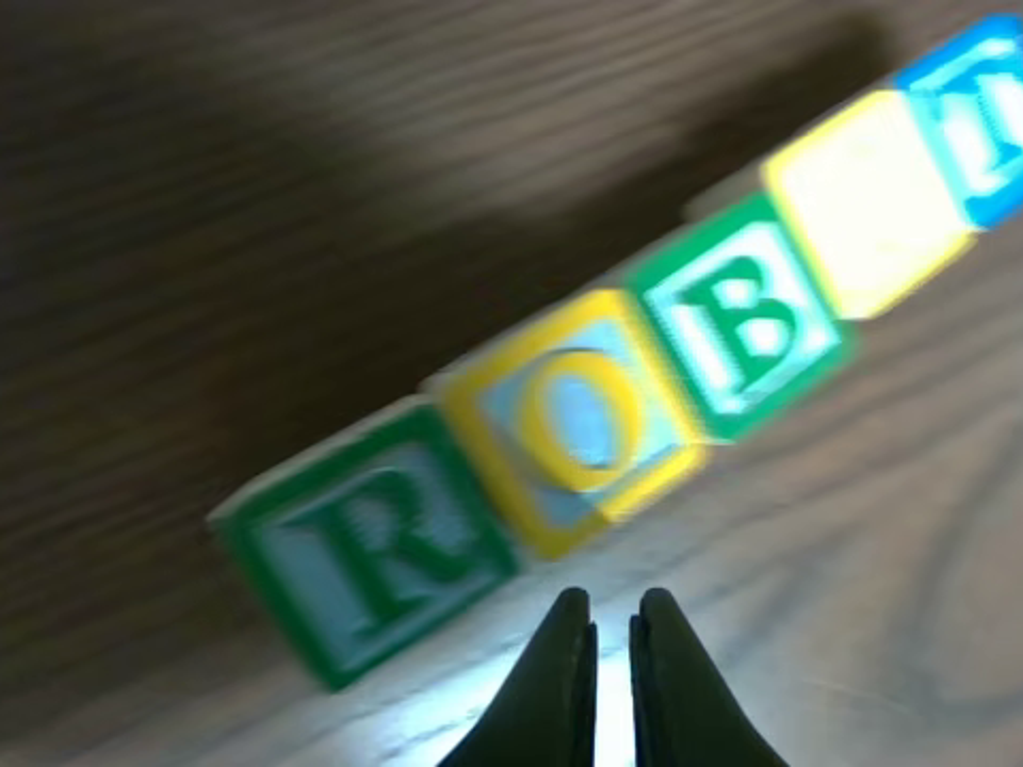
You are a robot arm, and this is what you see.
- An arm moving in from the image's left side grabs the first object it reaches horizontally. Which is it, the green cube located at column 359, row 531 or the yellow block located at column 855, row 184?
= the green cube
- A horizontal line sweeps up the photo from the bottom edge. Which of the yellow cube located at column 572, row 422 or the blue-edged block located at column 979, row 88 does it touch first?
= the yellow cube
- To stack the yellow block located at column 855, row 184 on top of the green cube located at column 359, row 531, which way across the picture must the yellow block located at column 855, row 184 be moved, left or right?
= left
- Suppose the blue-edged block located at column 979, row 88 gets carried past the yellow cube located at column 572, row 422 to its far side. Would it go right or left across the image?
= left
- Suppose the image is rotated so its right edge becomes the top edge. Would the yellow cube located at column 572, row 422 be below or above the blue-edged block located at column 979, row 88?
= below
